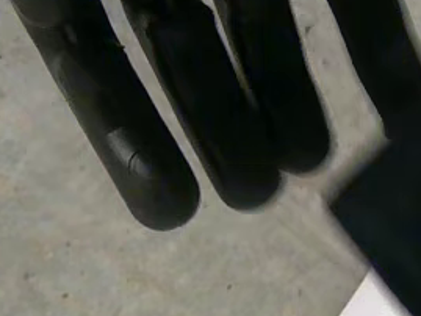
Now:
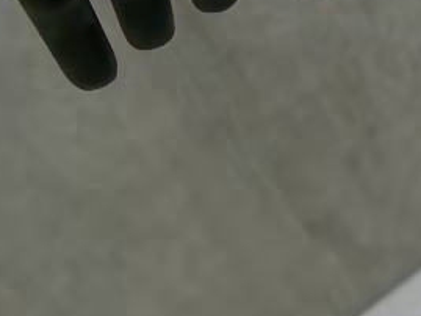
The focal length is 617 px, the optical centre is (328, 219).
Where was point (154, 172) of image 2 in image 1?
[42, 169]
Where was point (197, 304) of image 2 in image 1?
out of view
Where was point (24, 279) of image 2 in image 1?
out of view
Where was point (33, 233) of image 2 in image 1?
out of view
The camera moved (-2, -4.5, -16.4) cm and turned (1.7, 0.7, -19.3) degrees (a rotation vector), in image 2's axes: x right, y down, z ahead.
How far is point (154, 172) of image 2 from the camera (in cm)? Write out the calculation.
Same point in image 1: (42, 169)
Lens distortion: small
With the camera's turn undone = (42, 169) rotated by (-1.7, -0.7, 19.3) degrees = (64, 94)
Shift in x = 64 − 154 = -90 px
Pixels from centre = 64 − 328 = -264 px
Depth = (focal length × move right − pixels from centre × move ahead) / shift = (617 × (-2) − (-264) × (-16.4)) / (-90) = (-1234 − 4329.6) / (-90) = -5563.6 / (-90) = 61.8 cm
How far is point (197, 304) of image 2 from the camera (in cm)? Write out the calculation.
Same point in image 1: out of view, so can't triangulate
Depth by eye ≈ 62.7 cm
